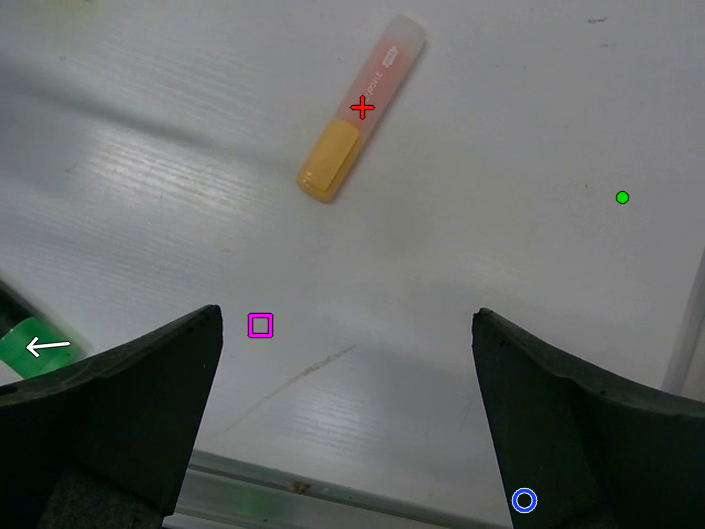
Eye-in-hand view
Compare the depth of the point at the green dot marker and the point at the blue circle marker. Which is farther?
The point at the green dot marker, I'd say.
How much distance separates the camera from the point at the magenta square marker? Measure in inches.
Depth: 10.1 inches.
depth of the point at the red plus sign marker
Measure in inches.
That's 9.8 inches.
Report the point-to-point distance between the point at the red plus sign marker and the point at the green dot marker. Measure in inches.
Approximately 7.0 inches.
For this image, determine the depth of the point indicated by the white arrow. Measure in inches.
Looks like 9.1 inches.
